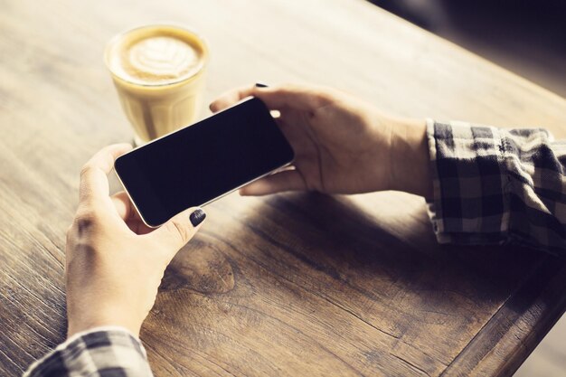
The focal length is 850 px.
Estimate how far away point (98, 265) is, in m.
0.593
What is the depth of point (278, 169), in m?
0.701
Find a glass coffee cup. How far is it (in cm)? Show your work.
Pixel: (158, 78)
Opposite edges: (155, 25), (160, 136)
Size in pixels = sqrt((160 - 155)**2 + (136 - 25)**2) = 111 px
True size ~ 9.1 cm
Distance from the camera = focal length * true size / size in pixels = 850 * 9.1 / 111 = 69.7 cm
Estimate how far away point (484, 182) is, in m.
0.669
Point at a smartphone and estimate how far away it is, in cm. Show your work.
Pixel: (202, 162)
Opposite edges: (128, 193), (278, 129)
Size in pixels = sqrt((278 - 128)**2 + (193 - 129)**2) = 163 px
True size ~ 12.9 cm
Distance from the camera = focal length * true size / size in pixels = 850 * 12.9 / 163 = 67.3 cm
